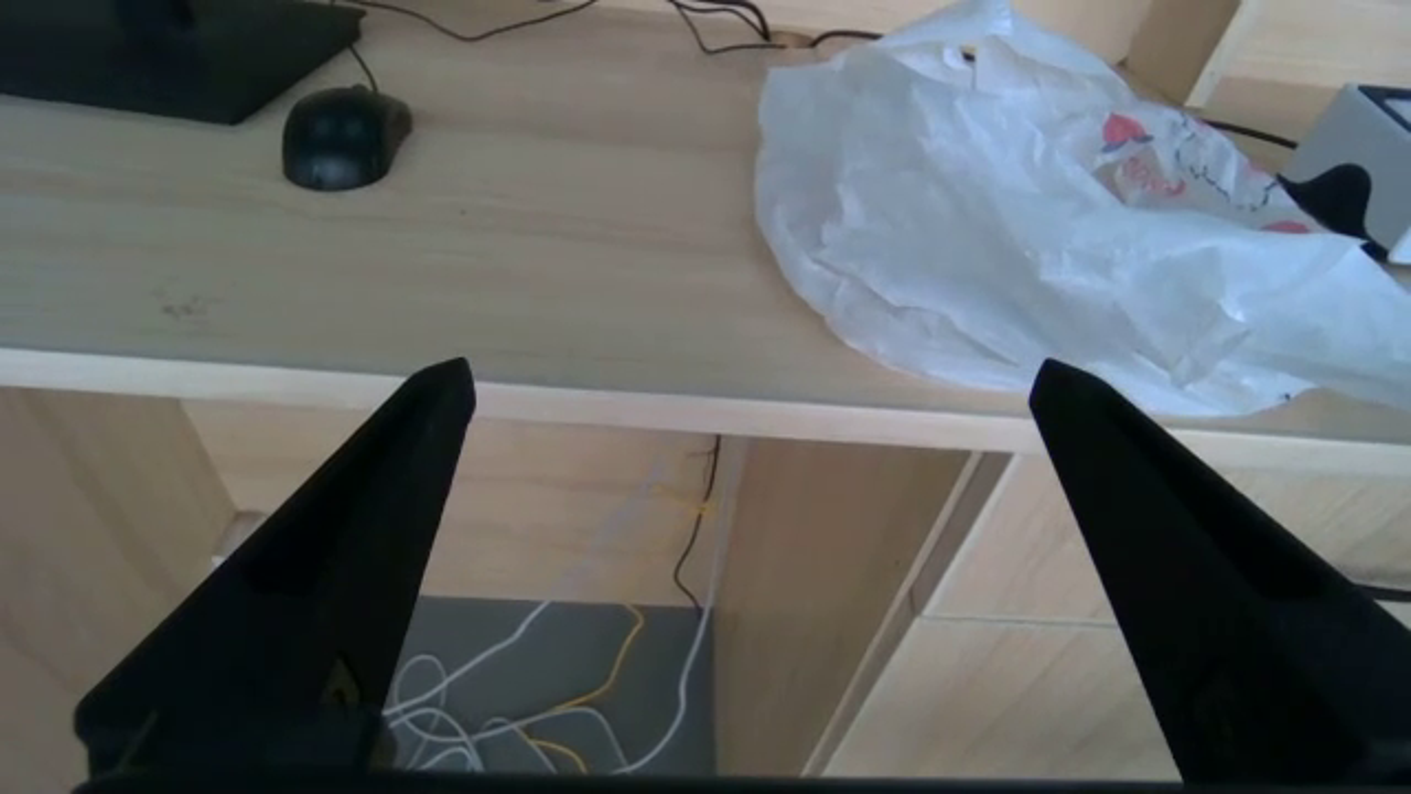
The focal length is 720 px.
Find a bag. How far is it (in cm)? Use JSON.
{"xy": [1017, 219], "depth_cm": 23.3}
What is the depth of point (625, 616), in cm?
117.0
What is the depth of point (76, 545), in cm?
76.0
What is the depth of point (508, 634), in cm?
114.3
